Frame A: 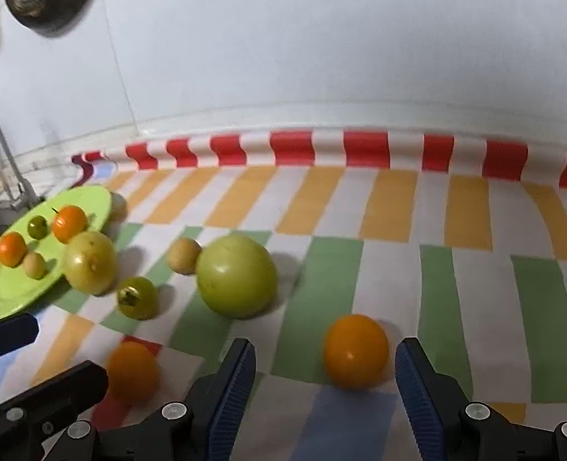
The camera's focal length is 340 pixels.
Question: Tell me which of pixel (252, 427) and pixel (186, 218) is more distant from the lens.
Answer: Pixel (186, 218)

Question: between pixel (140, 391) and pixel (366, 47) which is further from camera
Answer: Pixel (366, 47)

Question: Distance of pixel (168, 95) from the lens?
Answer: ~0.377 metres

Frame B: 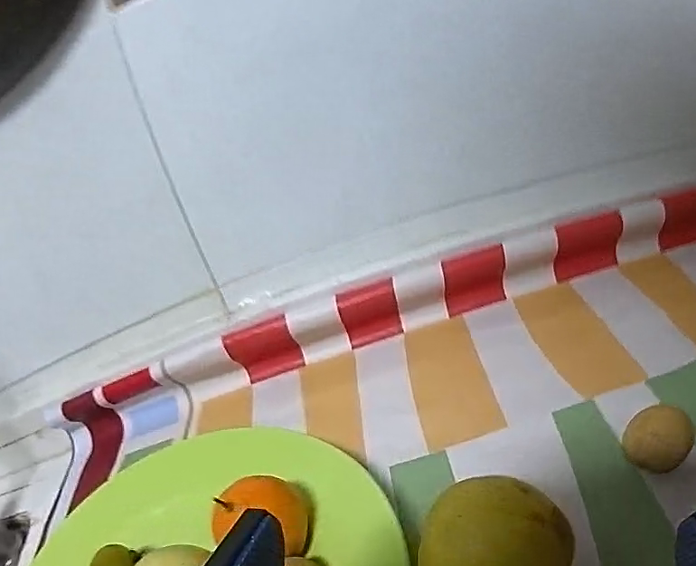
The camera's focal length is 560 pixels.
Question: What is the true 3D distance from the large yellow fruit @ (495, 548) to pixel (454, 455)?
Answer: ~0.094 metres

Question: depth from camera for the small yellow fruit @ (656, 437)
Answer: ~0.180 metres

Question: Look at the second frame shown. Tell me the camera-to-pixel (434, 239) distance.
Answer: ~0.345 metres

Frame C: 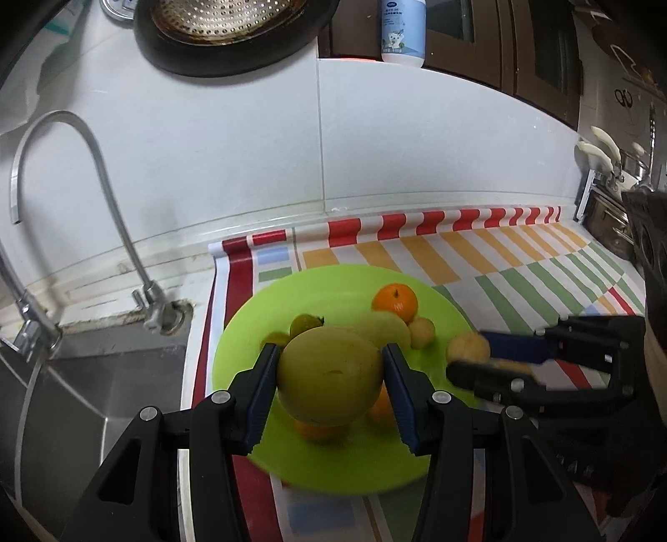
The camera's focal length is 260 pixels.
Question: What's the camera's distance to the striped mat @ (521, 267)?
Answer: ~0.305 metres

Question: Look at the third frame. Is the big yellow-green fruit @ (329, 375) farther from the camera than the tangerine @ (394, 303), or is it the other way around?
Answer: The tangerine

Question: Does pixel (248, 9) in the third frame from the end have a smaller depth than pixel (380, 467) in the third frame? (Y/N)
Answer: N

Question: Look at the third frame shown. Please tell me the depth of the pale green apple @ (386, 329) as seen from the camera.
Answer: ~0.179 metres

